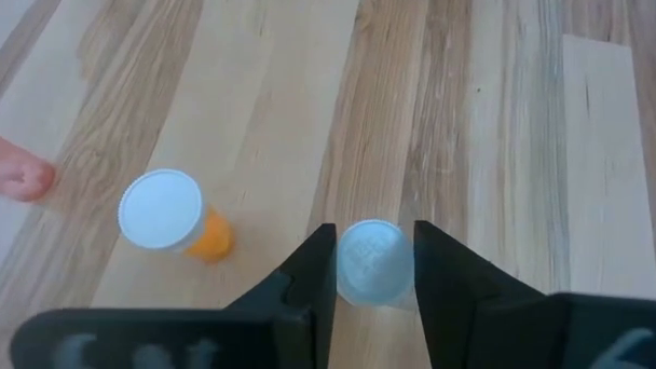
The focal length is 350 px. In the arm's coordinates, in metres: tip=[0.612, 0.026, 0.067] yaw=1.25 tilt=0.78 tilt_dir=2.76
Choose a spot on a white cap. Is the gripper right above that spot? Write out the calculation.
White cap: at (162, 205)
Going straight down, the gripper lands at: (356, 236)
Gap right in the picture: about -0.062 m
Gap up in the picture: about 0.009 m
Picture right, in the arm's axes = (cos(yaw), sin(yaw)) = (cos(1.25), sin(1.25)) = (0.315, 0.949)
Picture up, in the arm's axes = (-sin(yaw), cos(yaw)) = (-0.949, 0.315)
Move = gap right * picture right + gap up * picture up = -0.062 * (0.315, 0.949) + 0.009 * (-0.949, 0.315) = (-0.028, -0.056) m
New position = tip + move = (0.612, 0.026) + (-0.028, -0.056) = (0.584, -0.030) m
Length of the move = sqrt((-0.028)^2 + (-0.056)^2) = 0.063 m
Lined up (within 0.02 m)? 0.063 >= 0.02, so no
